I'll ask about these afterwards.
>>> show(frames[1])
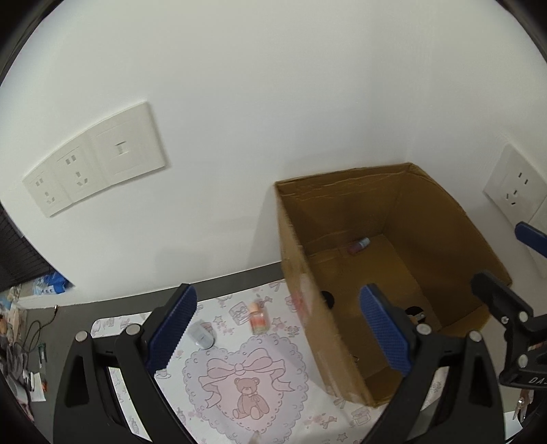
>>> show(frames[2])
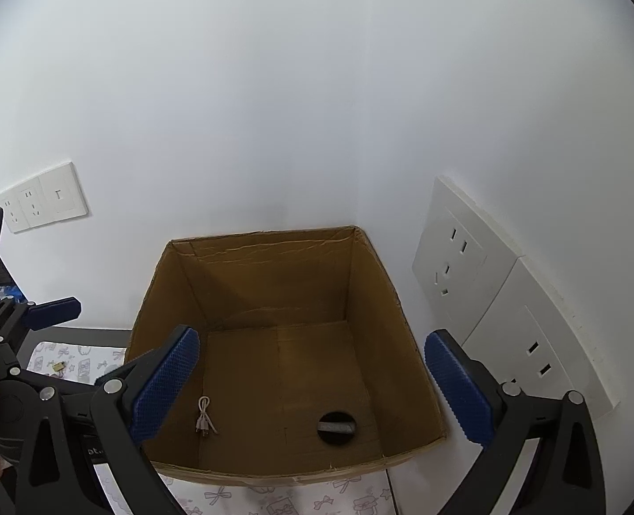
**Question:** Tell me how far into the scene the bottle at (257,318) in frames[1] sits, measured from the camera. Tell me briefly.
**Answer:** I'd estimate 352 millimetres.

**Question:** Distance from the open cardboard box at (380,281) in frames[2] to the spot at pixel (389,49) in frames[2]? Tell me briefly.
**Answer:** 242 millimetres or so.

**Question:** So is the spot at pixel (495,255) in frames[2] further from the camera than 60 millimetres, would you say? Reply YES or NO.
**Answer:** YES

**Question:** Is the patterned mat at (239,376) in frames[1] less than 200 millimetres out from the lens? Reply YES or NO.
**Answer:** NO

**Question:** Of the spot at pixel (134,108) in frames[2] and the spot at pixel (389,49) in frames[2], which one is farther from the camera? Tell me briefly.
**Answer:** The spot at pixel (134,108) in frames[2] is more distant.

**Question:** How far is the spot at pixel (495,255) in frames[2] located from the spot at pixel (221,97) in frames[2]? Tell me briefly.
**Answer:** 292 millimetres or so.

